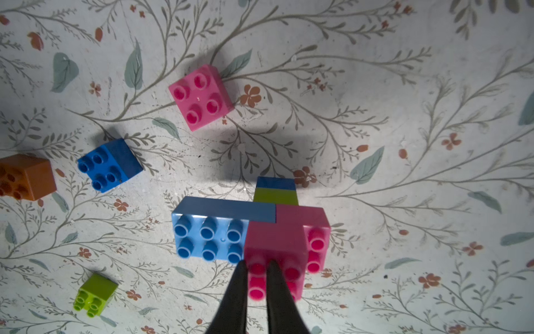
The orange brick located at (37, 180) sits 218 mm from the gripper's fingertips.
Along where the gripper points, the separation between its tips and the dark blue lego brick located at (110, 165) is 70 mm.
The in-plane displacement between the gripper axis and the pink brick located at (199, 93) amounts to 41 mm to the left and 71 mm up.
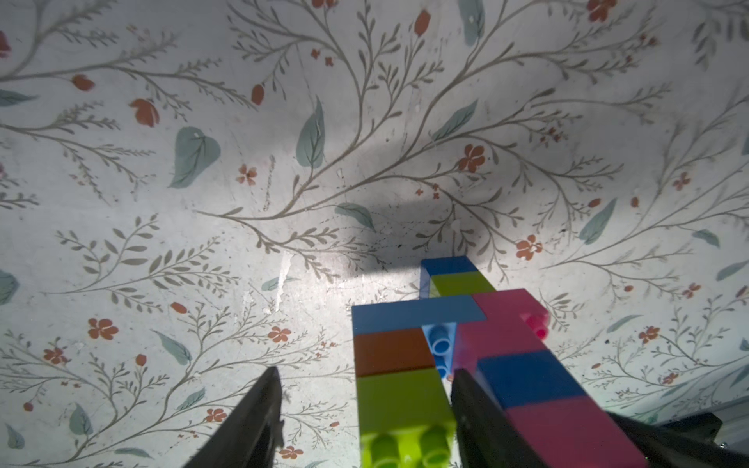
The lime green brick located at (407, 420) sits 16 mm from the gripper's fingertips.
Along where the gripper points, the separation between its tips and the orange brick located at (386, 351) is 12 mm.
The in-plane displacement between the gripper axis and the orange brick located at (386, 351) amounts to 5 mm to the right and 0 mm up.
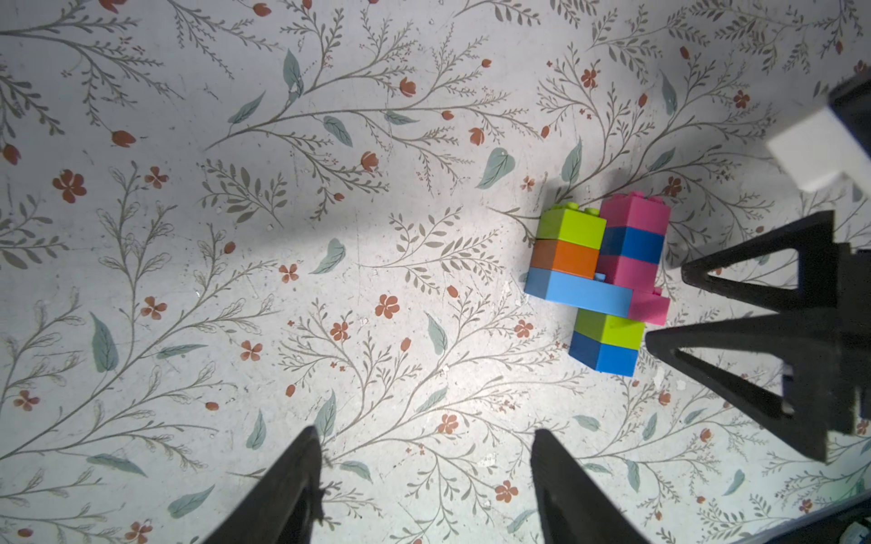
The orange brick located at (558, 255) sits 145 mm from the gripper's fingertips.
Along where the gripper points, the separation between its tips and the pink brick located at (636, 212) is 140 mm.
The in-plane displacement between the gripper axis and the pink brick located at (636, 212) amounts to 136 mm to the right and 29 mm up.
